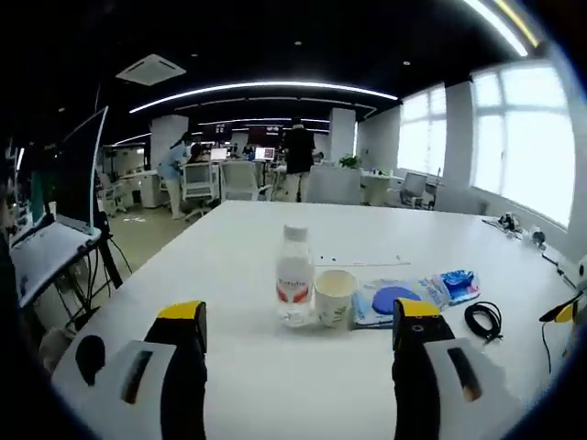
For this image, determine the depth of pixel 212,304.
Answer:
That's 31 centimetres.
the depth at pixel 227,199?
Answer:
229 centimetres from the camera.
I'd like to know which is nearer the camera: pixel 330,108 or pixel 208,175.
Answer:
Pixel 208,175 is the nearer one.
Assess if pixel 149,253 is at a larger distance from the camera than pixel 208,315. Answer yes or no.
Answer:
Yes
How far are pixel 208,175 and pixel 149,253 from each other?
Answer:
Roughly 140 centimetres.
